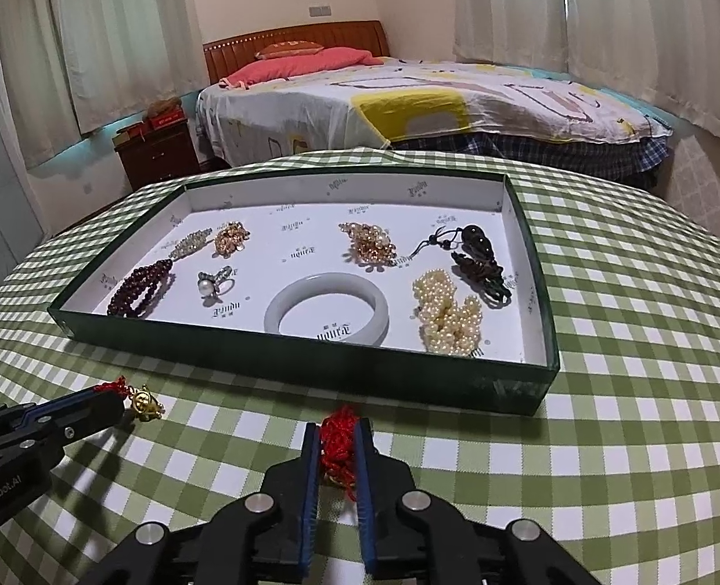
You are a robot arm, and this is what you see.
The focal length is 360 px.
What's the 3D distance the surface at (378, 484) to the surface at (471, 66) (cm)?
Approximately 203.2 cm

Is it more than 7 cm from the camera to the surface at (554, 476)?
Yes

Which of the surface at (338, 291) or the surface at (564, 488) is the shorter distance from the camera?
The surface at (564, 488)

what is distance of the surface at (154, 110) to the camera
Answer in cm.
Approximately 170.4 cm

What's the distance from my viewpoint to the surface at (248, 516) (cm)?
Approximately 6.2 cm

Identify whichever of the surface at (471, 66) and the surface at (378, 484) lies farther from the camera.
The surface at (471, 66)

